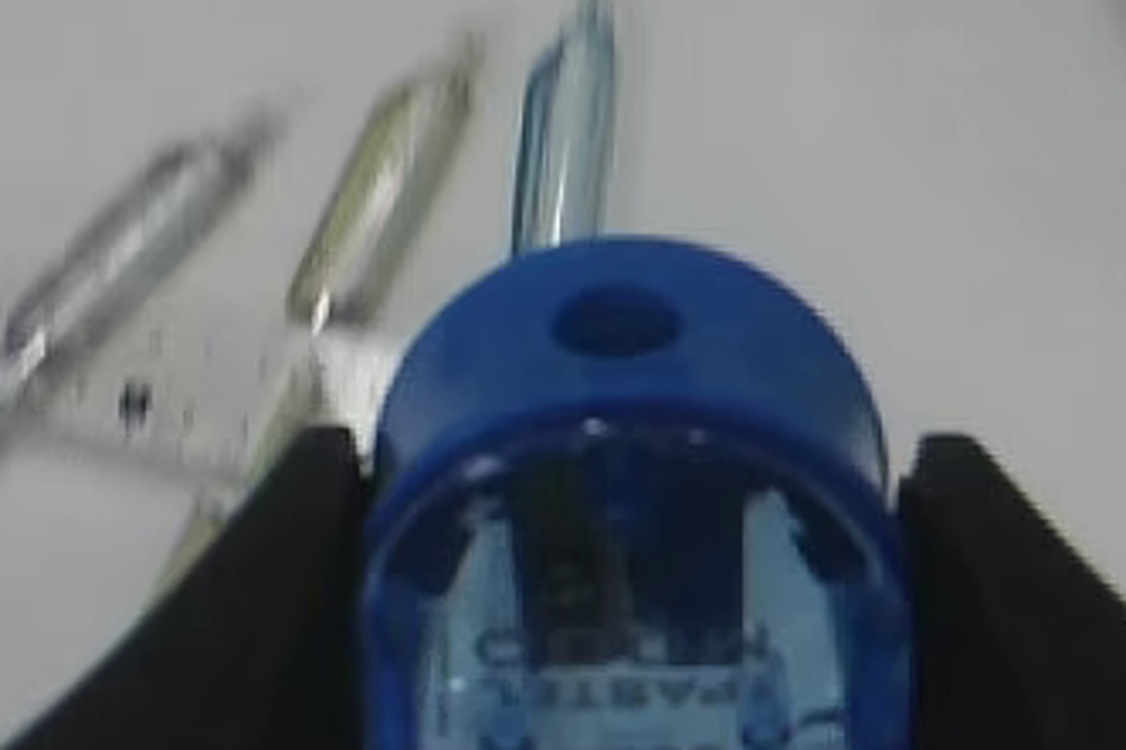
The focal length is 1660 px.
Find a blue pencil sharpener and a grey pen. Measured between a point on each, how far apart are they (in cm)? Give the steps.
Blue pencil sharpener: pixel (639, 619), depth ≈ 9.8 cm
Grey pen: pixel (140, 235), depth ≈ 30.5 cm
Difference across the image ≈ 9.2 cm
Depth difference = 30.5 − 9.8 = 20.7 cm
Distance = √(difference across the image² + depth difference²) = √(9.2² + 20.7²) = 22.7 cm
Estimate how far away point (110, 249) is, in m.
0.30
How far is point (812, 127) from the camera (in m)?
0.32
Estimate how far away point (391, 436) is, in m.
0.11
